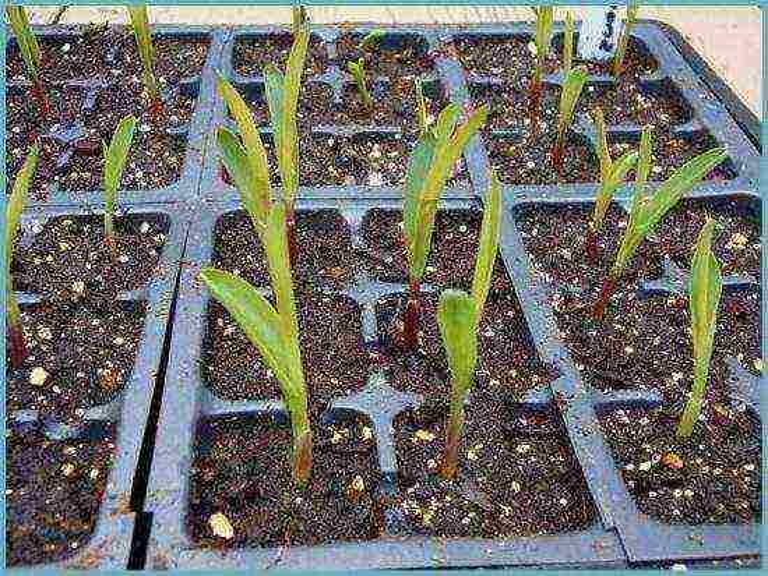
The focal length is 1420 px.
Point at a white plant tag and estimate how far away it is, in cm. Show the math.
Location: (599, 32)
Edges: (589, 59), (608, 6)
Apparent span = √((608 − 589)² + (59 − 6)²) = 56 px
True span ≈ 2.2 cm
Distance from the camera = focal length × true span / apparent span = 1420 × 2.2 / 56 = 55.8 cm
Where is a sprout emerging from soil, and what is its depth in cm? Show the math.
Location: (465, 329)
Edges: (443, 474), (493, 173)
Apparent span = √((493 − 443)² + (474 − 173)²) = 305 px
True span ≈ 7.5 cm
Distance from the camera = focal length × true span / apparent span = 1420 × 7.5 / 305 = 34.9 cm
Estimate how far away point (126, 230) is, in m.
0.46
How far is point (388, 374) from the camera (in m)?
0.41
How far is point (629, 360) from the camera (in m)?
0.42
